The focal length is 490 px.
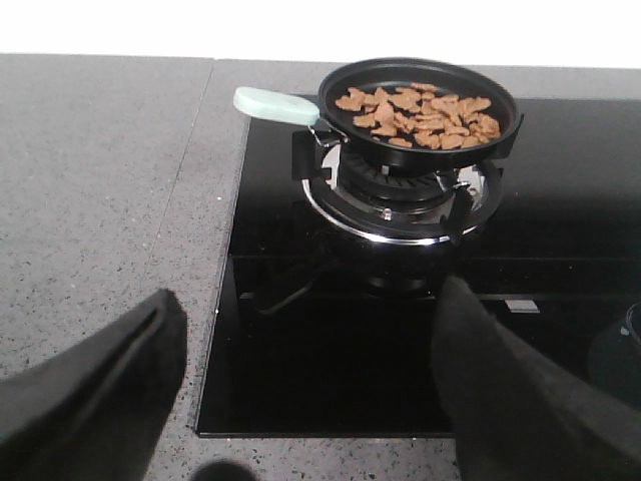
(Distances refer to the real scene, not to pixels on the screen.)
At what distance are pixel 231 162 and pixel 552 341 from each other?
0.320 meters

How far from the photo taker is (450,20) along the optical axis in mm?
643

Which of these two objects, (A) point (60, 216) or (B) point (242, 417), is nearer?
(B) point (242, 417)

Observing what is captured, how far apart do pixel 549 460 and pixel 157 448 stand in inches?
10.21

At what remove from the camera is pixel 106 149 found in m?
0.498

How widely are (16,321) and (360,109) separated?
31.2cm

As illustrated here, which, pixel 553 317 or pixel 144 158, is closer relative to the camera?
pixel 553 317

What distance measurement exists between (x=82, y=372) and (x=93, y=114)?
1.765 feet

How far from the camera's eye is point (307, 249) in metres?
0.397

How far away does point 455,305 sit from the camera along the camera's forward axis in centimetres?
10.9

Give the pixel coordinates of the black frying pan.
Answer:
(419, 113)

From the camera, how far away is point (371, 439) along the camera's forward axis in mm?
286

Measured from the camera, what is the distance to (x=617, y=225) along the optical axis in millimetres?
428

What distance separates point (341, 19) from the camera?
639 millimetres

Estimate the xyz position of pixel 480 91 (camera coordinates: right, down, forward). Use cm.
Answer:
(14.3, -11.4, 44.3)

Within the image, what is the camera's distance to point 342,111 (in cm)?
42.9

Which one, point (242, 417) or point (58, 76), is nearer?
point (242, 417)

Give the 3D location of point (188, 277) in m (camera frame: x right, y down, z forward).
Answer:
(-0.101, 0.045, 0.375)
